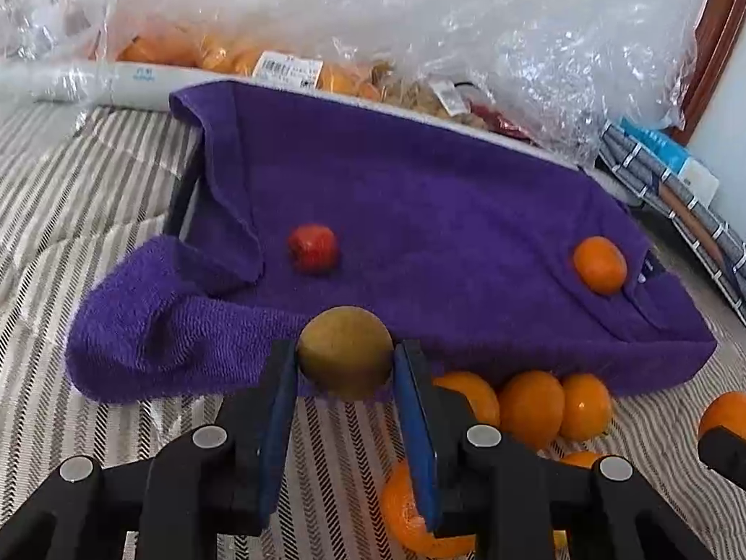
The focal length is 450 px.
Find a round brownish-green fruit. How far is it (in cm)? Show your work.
Position in the image: (345, 351)
Edge pixels: (312, 318), (381, 387)
Size in pixels = √((381 − 312)² + (387 − 318)²) = 98 px
Actual size ≈ 2.6 cm
Distance from the camera = focal length × actual size / size in pixels = 450 × 2.6 / 98 = 11.9 cm
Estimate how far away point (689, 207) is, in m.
0.36
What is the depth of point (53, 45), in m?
0.22
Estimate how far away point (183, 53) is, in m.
0.36
